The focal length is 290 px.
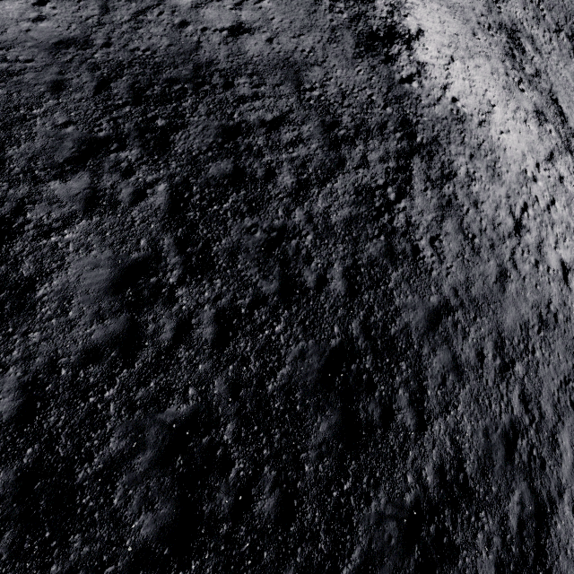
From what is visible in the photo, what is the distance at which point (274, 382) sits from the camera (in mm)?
7328

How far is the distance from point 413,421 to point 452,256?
6464 millimetres

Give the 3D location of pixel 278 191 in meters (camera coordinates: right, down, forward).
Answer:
(-0.29, -3.20, 9.61)

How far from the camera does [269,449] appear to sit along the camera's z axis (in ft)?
22.1

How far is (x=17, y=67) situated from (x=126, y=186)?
16.2 ft

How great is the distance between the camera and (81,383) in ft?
20.6

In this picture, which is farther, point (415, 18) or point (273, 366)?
point (415, 18)

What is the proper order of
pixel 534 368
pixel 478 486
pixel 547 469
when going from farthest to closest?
pixel 534 368 → pixel 547 469 → pixel 478 486

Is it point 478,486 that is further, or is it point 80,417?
point 478,486

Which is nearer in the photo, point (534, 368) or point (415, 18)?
point (534, 368)

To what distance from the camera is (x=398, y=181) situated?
11648 mm

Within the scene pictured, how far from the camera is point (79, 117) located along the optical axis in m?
8.50

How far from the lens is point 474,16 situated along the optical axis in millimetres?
26594

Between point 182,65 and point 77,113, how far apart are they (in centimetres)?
415

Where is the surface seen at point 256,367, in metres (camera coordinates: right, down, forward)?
(-0.77, 2.06, 7.36)

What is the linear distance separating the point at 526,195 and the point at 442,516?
1593cm

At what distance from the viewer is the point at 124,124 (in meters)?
8.86

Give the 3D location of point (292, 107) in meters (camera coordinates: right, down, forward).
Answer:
(0.23, -7.04, 11.23)

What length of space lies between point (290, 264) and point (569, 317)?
40.3 ft

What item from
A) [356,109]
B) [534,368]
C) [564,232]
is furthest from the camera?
[564,232]

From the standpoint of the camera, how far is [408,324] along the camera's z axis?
9.07 metres

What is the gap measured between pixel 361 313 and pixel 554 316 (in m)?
9.04

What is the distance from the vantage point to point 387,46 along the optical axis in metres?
15.7
